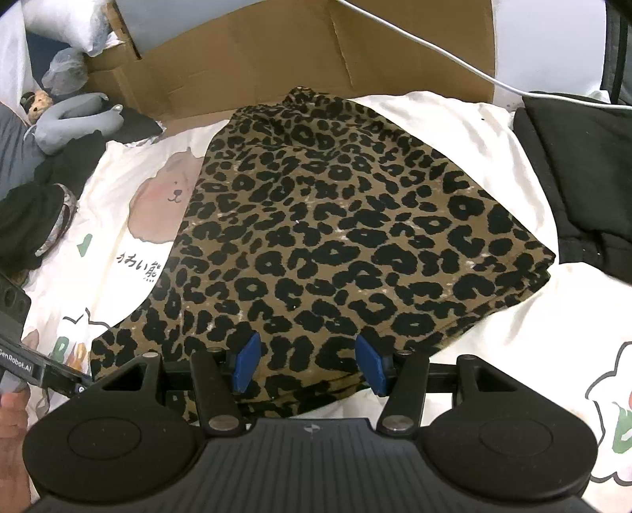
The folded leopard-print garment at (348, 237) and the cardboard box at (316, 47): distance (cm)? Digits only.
39.4

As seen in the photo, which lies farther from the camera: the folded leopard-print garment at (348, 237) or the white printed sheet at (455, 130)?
white printed sheet

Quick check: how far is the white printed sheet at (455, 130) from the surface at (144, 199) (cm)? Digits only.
45.7

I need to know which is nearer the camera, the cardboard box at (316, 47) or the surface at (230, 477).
surface at (230, 477)

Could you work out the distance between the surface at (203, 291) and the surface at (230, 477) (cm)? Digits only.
21.8

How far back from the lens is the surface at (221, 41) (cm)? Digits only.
45.8

